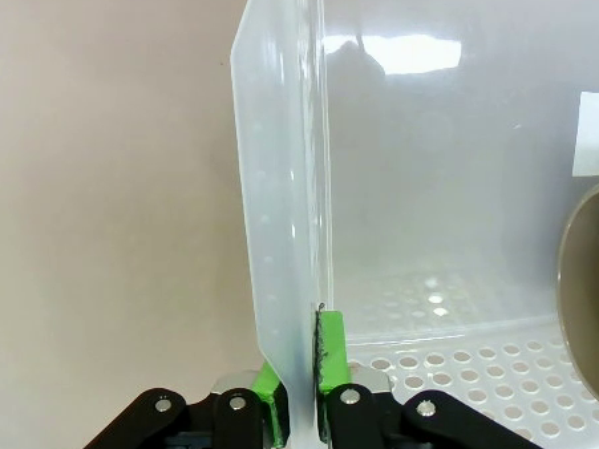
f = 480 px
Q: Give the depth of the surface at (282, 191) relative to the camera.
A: 0.102 m.
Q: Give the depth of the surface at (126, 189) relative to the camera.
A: 0.217 m.
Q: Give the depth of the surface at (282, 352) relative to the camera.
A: 0.115 m.
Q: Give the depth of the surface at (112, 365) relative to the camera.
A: 0.264 m.
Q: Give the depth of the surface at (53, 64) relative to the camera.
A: 0.195 m.
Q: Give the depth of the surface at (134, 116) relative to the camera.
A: 0.202 m.
